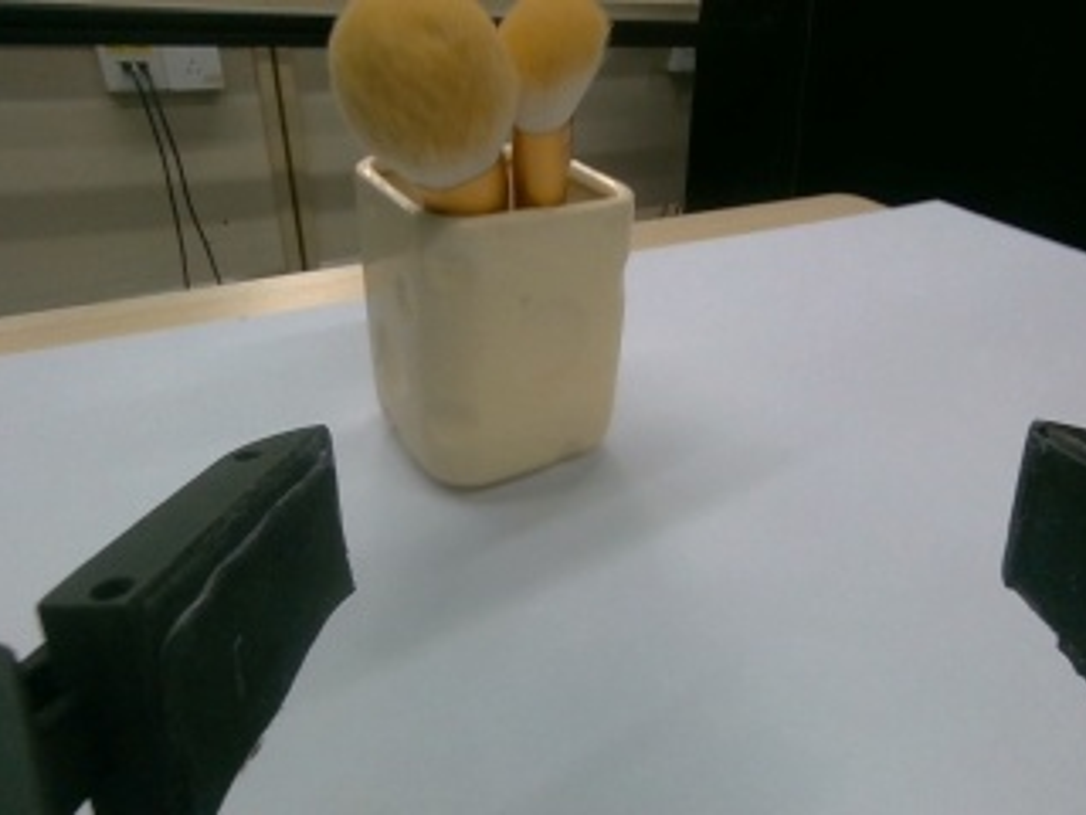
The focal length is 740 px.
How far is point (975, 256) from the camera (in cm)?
56.0
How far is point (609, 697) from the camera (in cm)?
21.2
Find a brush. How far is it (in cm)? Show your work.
Pixel: (422, 76)
Edges: (341, 106), (514, 106)
Size in pixels = 514 - 341 = 173 px
True size ≈ 4.3 cm
Depth = focal length × true size / size in pixels = 740 × 4.3 / 173 = 18.4 cm
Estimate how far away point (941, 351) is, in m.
0.418
